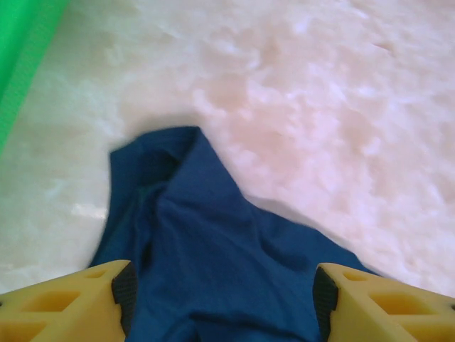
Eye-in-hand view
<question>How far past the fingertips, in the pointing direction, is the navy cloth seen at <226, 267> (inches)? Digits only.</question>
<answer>4.0</answer>
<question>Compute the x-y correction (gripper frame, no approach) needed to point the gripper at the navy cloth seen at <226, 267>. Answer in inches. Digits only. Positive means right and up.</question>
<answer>0.1, -3.8</answer>
